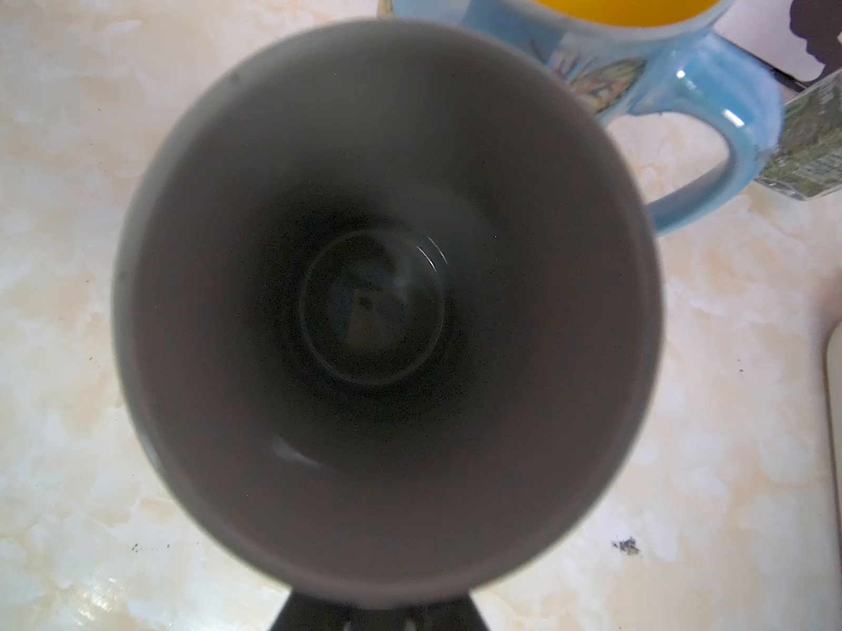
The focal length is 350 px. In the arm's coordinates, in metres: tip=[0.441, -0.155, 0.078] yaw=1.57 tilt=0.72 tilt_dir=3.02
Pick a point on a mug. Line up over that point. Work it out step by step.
Mug: pixel (638, 56)
Going straight down, the gripper lands at: (368, 504)
Gap right in the picture: about 0.054 m
Gap up in the picture: about 0.094 m
Picture right, in the arm's axes = (cos(yaw), sin(yaw)) = (cos(1.57), sin(1.57)) = (0.001, 1.000)
Picture up, in the arm's axes = (-sin(yaw), cos(yaw)) = (-1.000, 0.001)
Move = gap right * picture right + gap up * picture up = 0.054 * (0.001, 1.000) + 0.094 * (-1.000, 0.001) = (-0.094, 0.054) m
Goal = tip + move = (0.441, -0.155) + (-0.094, 0.054) = (0.347, -0.101) m
Length of the move = sqrt((-0.094)^2 + 0.054^2) = 0.108 m
Lined up already (within 0.02 m)? 0.108 >= 0.02, so no
